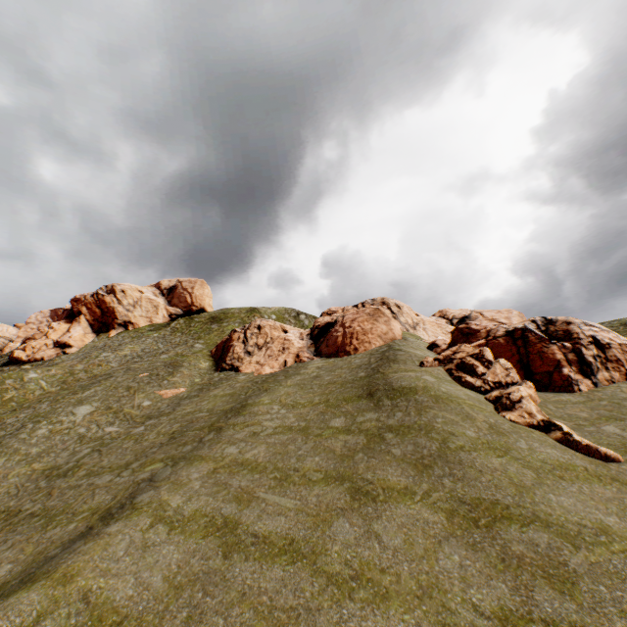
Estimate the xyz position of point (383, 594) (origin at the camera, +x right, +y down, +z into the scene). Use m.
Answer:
(1.69, 6.78, 7.57)

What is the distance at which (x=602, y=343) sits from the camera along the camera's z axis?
2233 centimetres

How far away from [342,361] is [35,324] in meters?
72.6

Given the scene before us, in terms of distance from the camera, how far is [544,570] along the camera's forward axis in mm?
7723

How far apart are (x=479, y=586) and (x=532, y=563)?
1.58 metres

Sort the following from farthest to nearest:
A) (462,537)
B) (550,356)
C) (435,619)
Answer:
(550,356) → (462,537) → (435,619)

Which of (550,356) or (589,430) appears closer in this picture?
(589,430)

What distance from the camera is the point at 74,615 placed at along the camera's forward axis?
7.52 meters

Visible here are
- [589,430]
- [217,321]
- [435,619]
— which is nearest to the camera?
[435,619]

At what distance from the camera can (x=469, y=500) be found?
1017 centimetres

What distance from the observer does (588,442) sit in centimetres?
1286

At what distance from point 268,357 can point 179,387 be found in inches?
372

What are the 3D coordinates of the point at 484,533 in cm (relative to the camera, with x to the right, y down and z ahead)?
(490, 630, 898)

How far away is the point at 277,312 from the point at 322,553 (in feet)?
182

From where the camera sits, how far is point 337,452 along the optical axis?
44.3 feet

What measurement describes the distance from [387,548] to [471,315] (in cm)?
5922

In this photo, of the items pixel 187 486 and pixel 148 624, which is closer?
pixel 148 624

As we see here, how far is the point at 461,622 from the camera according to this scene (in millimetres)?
6863

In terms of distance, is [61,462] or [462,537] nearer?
[462,537]

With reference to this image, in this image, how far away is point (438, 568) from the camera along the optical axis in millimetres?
8109

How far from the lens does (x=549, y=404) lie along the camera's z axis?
18609 millimetres

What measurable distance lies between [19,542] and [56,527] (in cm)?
124

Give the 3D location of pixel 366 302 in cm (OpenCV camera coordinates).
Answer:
(1029, -217, 6044)
